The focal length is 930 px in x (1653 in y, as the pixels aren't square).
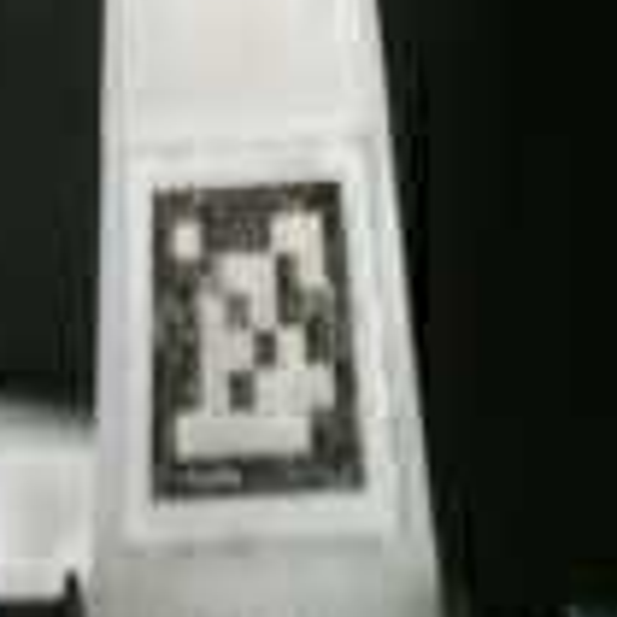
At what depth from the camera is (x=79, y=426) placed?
0.24 metres

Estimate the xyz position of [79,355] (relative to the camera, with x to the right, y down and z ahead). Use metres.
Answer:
(-0.061, 0.007, 0.243)

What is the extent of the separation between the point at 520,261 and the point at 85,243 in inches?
4.75

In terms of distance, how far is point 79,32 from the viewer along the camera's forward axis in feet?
0.81

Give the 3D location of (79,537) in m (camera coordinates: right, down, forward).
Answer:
(-0.059, 0.034, 0.239)

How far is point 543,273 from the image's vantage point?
26.9 cm

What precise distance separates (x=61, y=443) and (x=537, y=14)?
0.491 feet

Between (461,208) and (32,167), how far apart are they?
119 mm

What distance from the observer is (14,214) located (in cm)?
24.1

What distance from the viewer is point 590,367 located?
0.27 meters

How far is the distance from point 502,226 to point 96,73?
11.5 centimetres

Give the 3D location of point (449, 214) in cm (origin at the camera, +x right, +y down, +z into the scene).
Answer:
(3.9, -1.5, 26.5)

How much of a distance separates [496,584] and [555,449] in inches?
1.06

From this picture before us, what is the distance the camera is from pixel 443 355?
26.3 cm

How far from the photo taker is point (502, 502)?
264 mm

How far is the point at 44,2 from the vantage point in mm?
244

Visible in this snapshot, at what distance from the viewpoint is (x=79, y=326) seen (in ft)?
0.80
